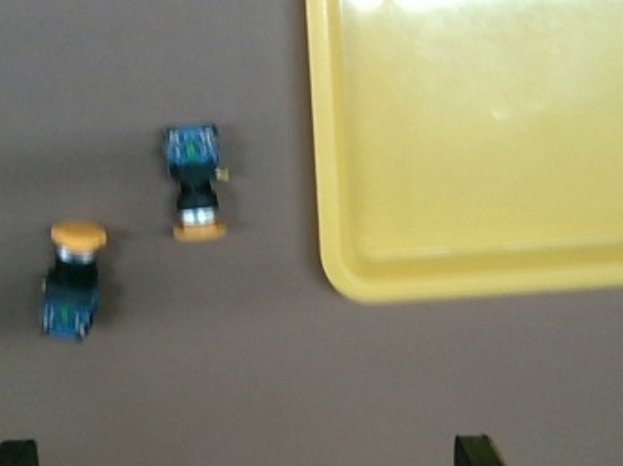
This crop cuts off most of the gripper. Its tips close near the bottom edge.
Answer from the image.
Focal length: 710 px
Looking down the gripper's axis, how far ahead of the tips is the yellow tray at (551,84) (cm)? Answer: About 35.4 cm.
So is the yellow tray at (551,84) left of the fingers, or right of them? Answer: Right, judging by the image.
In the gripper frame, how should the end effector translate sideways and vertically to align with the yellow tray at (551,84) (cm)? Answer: The gripper should go 19.9 cm right and 9.7 cm up.
